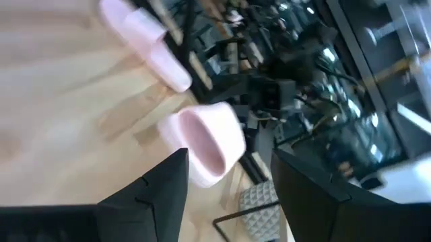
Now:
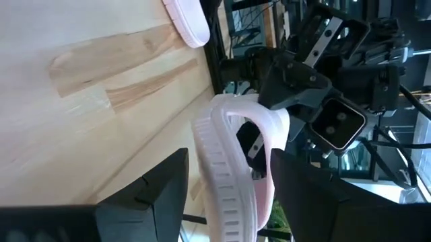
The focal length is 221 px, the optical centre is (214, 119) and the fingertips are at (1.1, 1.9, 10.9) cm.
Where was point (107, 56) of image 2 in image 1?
[127, 112]
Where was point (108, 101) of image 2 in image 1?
[137, 141]
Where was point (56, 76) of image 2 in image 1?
[103, 131]
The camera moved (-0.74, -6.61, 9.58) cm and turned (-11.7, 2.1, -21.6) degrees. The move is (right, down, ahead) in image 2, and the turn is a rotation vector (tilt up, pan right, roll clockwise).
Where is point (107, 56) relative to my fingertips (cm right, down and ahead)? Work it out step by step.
In image 1: (127, 112)
Lens distortion: small
Corrected for the turn = (127, 112) rotated by (11.7, -2.1, 21.6) degrees = (132, 31)
Disparity in x = 132 − 107 = 25 px
Pixels from centre = 132 − 214 = -82 px
Depth = (focal length × move right − pixels from centre × move ahead) / disparity = (221 × (-0.74) − (-82) × 9.58) / 25 = (-163.54 − (-785.56)) / 25 = 622.02 / 25 = 24.9 cm
Right of the camera ≈ -12.2 cm
Down from the camera ≈ -7.2 cm
From the fingertips = (right, down, depth) − fingertips = (-12.2, -7.2, 24.9) − (1.1, 1.9, 10.9) = (-13.3, -9.1, 14.0) cm
Between the fingers? no
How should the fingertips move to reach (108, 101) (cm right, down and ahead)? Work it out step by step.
In image 1: (137, 141)
Lens distortion: small
Corrected for the turn = (137, 141) rotated by (11.7, -2.1, 21.6) degrees = (133, 64)
Disparity in y = 64 − 101 = -37 px
Pixels from centre = 64 − 119 = -55 px
Depth = (focal length × move down − pixels from centre × move ahead) / disparity = (221 × (-6.61) − (-55) × 9.58) / (-37) = (-1460.81 − (-526.9)) / (-37) = -933.91 / (-37) = 25.2 cm
Right of the camera = (x − centre x) × depth / focal length = (108 − 214) × 25.2 / 221 = -12.1 cm
Down from the camera = (y − centre y) × depth / focal length = (101 − 119) × 25.2 / 221 = -2.1 cm
From the fingertips = (right, down, depth) − fingertips = (-12.1, -2.1, 25.2) − (1.1, 1.9, 10.9) = (-13.2, -4.0, 14.3) cm
Between the fingers? no
